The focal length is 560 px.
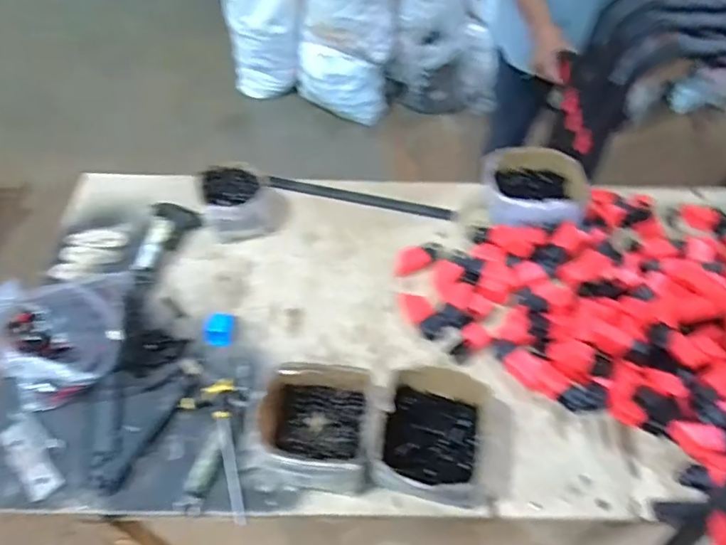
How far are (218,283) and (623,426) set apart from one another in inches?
26.18

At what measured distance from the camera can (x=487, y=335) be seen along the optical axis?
0.869 m

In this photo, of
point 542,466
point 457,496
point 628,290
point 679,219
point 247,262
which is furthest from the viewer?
point 679,219

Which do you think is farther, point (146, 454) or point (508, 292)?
point (508, 292)

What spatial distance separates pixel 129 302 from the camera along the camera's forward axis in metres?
0.914

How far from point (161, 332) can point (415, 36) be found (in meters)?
2.296

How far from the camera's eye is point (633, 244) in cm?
102.0

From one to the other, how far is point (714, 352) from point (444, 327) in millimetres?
399

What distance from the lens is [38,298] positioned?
841mm

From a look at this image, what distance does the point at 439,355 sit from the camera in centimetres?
83.9

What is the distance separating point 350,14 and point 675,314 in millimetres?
2127

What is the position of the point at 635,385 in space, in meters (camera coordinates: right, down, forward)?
(0.385, 0.159, 0.792)

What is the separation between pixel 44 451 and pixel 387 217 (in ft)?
2.184

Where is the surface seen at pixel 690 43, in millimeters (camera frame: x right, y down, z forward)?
(590, -414, 1012)

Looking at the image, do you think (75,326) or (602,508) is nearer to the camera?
(602,508)

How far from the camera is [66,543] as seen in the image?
1401 mm

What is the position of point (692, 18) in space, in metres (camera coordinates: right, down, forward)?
(0.632, -0.486, 1.075)

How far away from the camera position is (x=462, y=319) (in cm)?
88.4

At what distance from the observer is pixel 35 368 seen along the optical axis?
75.6 cm

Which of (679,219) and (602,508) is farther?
(679,219)

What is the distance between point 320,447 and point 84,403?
13.74 inches

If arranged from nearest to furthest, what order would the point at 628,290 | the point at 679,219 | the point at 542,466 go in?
1. the point at 542,466
2. the point at 628,290
3. the point at 679,219

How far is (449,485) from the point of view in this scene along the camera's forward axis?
678 millimetres
